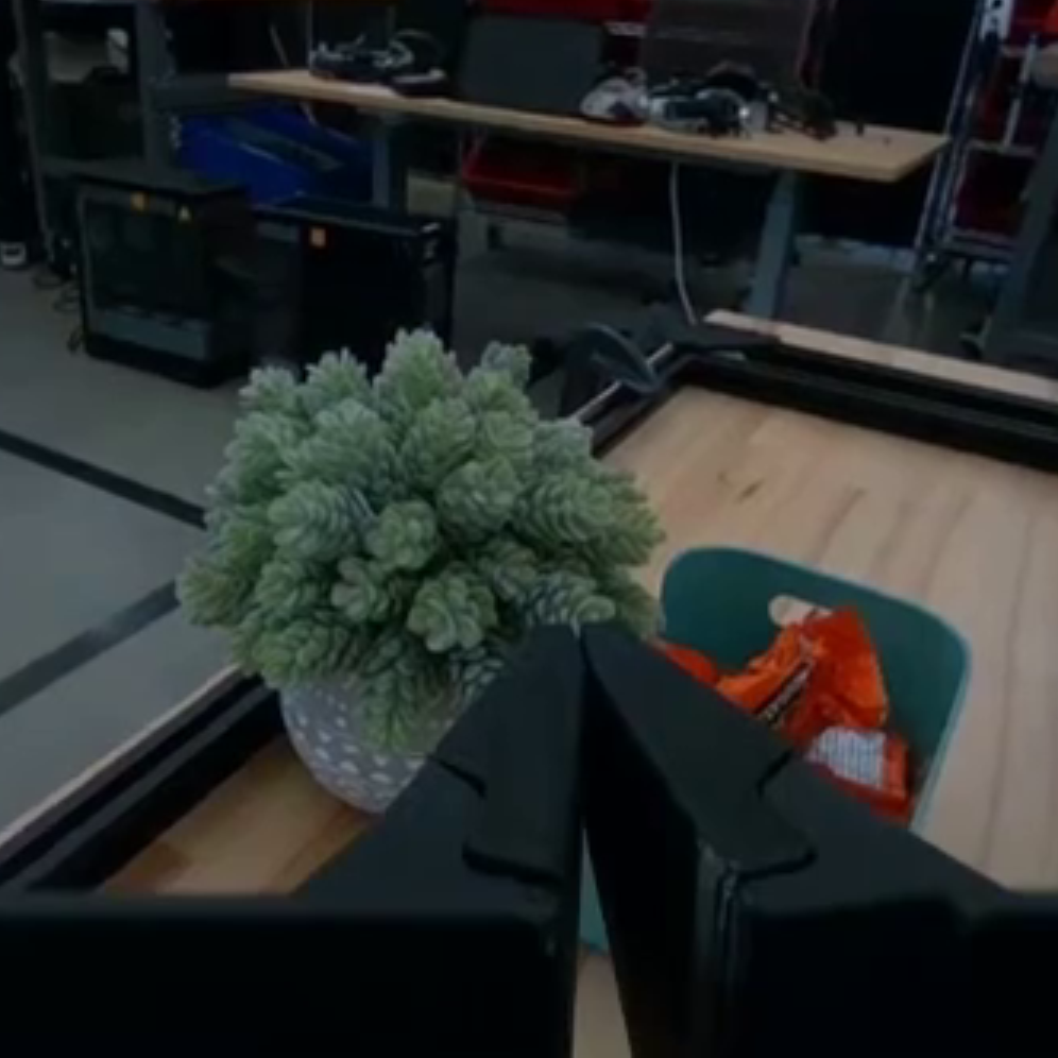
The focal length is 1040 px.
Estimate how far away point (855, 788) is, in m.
0.302
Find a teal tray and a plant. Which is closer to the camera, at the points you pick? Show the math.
Teal tray: pixel (728, 581), depth ~ 38.2 cm
Plant: pixel (422, 521), depth ~ 27.3 cm
Compare the depths: 27.3 < 38.2
Closer to the camera: plant
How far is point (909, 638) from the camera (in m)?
0.350
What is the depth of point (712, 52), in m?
2.928
